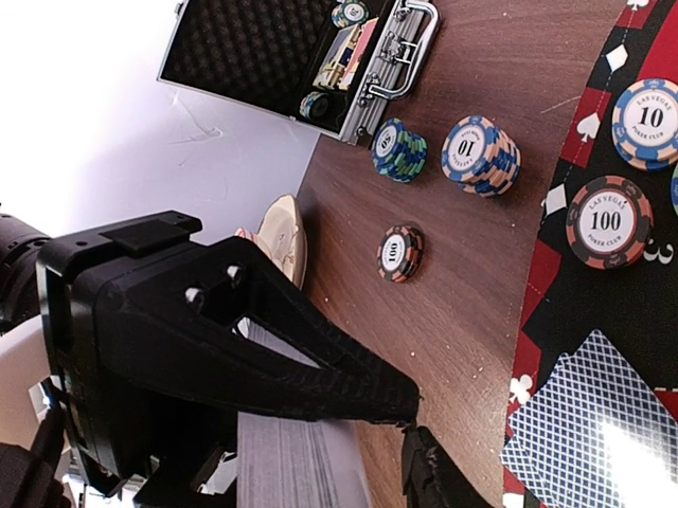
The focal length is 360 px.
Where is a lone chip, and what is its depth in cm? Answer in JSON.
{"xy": [399, 252], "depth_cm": 24.9}
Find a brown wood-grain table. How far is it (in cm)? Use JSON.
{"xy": [467, 306], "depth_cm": 19.7}
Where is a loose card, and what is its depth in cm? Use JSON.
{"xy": [594, 413], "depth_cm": 11.3}
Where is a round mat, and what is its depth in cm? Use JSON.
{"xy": [578, 306], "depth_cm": 13.4}
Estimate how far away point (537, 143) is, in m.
0.172
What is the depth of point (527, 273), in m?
0.166
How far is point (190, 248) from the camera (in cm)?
10.1
